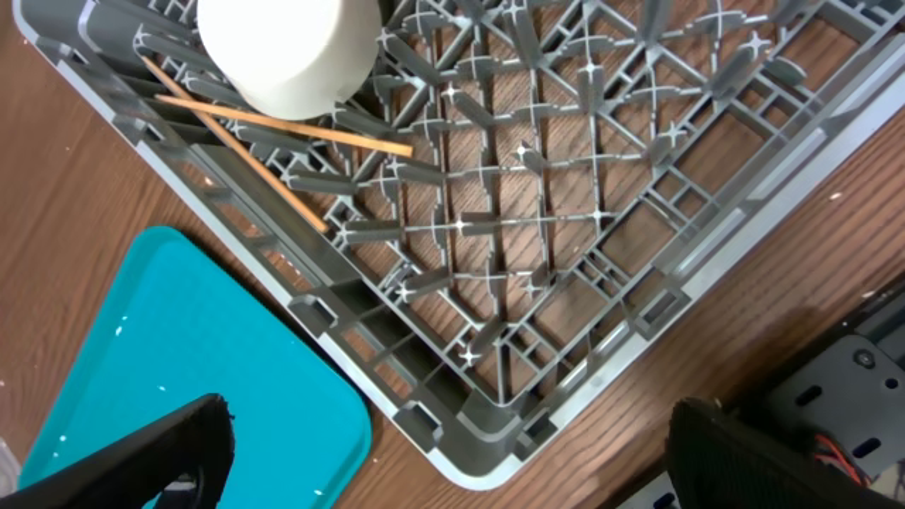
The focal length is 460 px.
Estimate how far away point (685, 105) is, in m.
0.295
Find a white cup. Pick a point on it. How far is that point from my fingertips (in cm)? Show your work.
Where the fingertips would meet: at (447, 421), depth ≈ 9.5 cm
White cup: at (290, 48), depth ≈ 27.8 cm
Ahead = object depth - fingertip depth = 27.8 - 9.5 = 18.3 cm
Right of the fingertips ≈ -9.6 cm
Down from the fingertips ≈ -15.9 cm
Distance = sqrt(ahead^2 + right^2 + down^2) = sqrt(18.3^2 + (-9.6)^2 + (-15.9)^2) = 26.1 cm
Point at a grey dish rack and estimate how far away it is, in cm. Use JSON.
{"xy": [482, 386], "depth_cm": 34.4}
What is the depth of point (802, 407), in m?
0.284
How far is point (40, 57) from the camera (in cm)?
48.3
